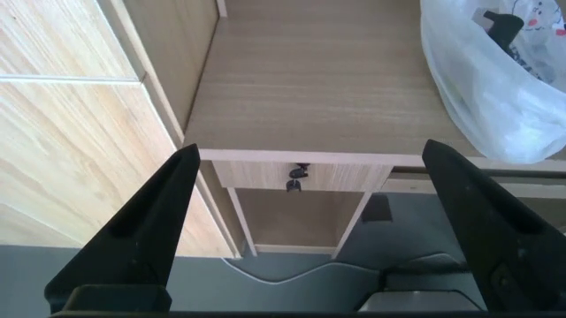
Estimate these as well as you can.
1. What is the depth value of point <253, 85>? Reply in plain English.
Its depth is about 48 centimeters.
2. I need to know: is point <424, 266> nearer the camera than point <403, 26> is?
No.
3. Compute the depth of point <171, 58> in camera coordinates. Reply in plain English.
38 centimeters, roughly.
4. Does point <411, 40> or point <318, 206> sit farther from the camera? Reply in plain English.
Looks like point <318, 206>.
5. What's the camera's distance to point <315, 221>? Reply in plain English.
Maybe 99 centimeters.
